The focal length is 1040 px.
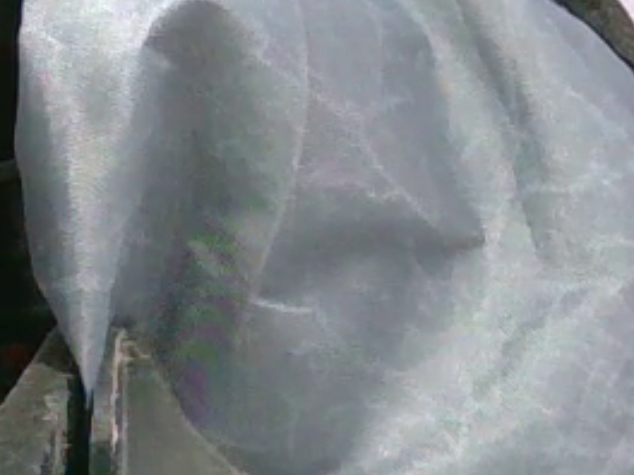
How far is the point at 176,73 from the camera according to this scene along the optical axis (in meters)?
0.154

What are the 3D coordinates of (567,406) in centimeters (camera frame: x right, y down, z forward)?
(4.1, 2.8, 18.3)

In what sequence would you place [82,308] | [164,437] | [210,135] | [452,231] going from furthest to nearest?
1. [452,231]
2. [210,135]
3. [82,308]
4. [164,437]

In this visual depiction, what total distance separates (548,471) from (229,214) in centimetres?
6.8

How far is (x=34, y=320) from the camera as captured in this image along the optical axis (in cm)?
16.5

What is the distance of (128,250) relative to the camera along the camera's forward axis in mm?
143

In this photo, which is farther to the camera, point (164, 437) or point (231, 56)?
point (231, 56)

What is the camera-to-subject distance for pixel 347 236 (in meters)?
0.171

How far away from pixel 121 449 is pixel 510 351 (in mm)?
102

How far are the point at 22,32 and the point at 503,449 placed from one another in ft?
0.332

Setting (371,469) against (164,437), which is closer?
(164,437)

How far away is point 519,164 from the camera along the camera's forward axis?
193mm

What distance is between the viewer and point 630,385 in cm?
18.8

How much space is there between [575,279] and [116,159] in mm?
87

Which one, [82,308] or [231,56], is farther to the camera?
[231,56]

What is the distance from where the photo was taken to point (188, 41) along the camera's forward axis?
15.6 centimetres

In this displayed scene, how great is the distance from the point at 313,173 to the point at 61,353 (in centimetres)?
5.6

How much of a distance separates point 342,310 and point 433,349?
0.018 meters

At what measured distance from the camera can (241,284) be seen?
162 millimetres

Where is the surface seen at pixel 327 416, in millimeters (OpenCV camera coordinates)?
(1, 28, 169)

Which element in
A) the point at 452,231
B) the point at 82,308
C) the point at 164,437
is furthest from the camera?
the point at 452,231

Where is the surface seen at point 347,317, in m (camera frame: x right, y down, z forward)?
(0.004, 0.013, 0.172)

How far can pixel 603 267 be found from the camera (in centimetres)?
19.1
